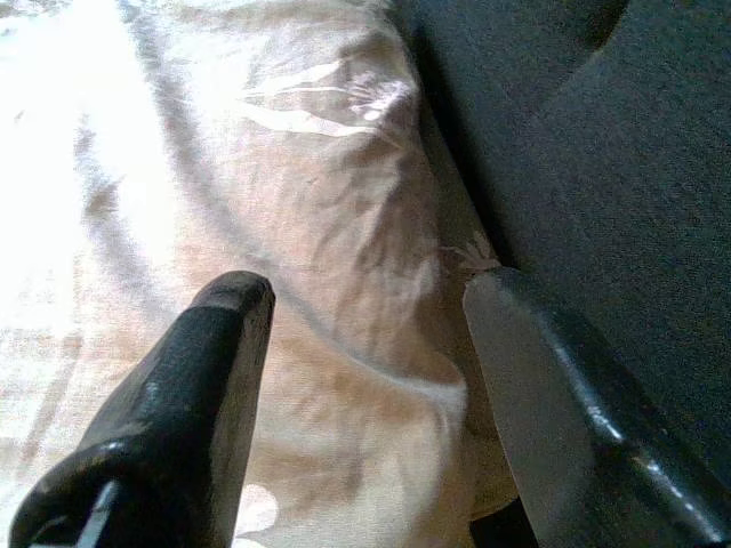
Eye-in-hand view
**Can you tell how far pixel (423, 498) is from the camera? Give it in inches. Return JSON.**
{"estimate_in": 6.9}

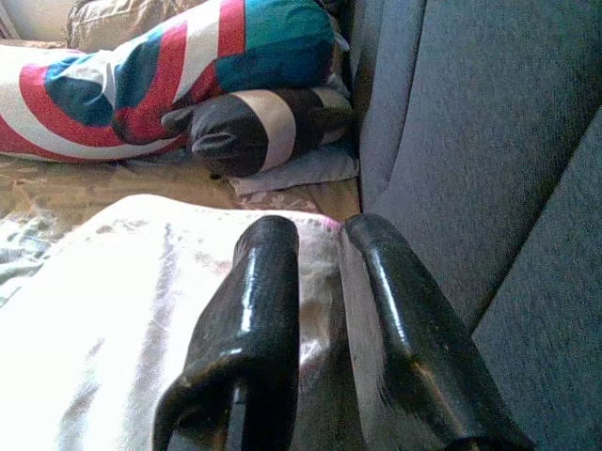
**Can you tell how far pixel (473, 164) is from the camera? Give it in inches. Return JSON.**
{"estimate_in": 8.2}

